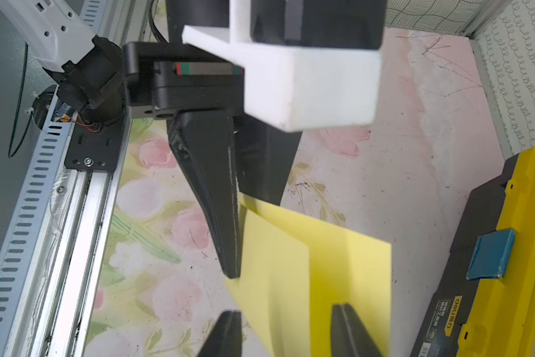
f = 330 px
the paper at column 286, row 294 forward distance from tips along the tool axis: 0.8 in
